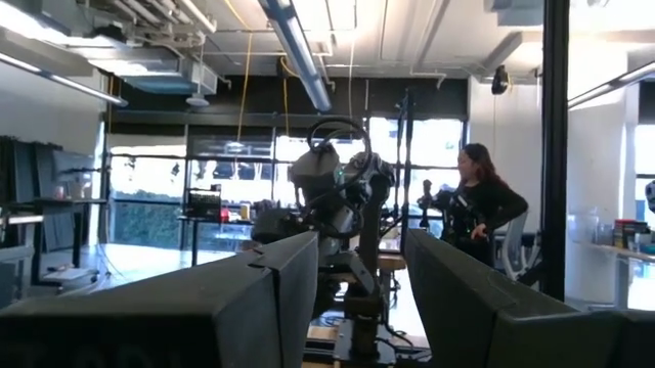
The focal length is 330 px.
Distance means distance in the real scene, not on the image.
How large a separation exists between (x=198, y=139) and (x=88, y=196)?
57.40 inches

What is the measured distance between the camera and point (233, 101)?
4.551 metres

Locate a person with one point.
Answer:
(481, 209)

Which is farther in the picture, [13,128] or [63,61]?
[63,61]

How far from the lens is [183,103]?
4537mm

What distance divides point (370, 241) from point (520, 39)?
374.1 centimetres

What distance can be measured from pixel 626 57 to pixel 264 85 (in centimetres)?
419.3

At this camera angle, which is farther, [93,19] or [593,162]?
[593,162]

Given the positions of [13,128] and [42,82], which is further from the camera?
[42,82]

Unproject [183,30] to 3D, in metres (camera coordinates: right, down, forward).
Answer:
(-1.527, -1.630, 3.405)

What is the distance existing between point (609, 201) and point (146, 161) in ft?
18.191

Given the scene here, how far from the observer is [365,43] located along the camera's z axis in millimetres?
3720

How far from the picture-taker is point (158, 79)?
4193 millimetres

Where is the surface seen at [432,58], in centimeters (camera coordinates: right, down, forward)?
(123.2, -156.4, 401.2)

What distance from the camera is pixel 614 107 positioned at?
3.625 m

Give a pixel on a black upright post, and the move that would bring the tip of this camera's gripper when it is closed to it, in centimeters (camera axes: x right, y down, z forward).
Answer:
(555, 153), offset (43.3, -8.5, 54.1)

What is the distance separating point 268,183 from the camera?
172.62 inches

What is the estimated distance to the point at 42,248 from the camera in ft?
10.654

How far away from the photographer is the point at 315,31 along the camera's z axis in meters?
3.514
